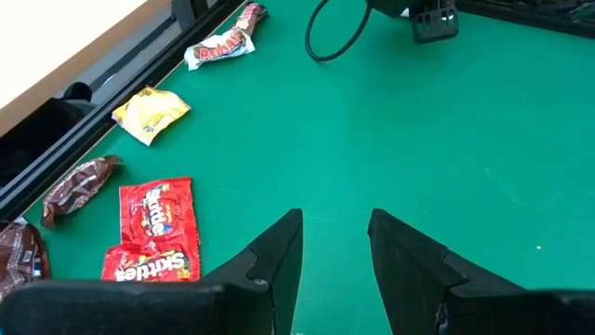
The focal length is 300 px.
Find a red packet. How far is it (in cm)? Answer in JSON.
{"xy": [158, 218], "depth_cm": 29.4}
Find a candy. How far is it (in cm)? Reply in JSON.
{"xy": [77, 187], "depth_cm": 29.9}
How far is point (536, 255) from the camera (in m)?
0.275
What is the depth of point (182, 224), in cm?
29.2
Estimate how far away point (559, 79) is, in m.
0.401
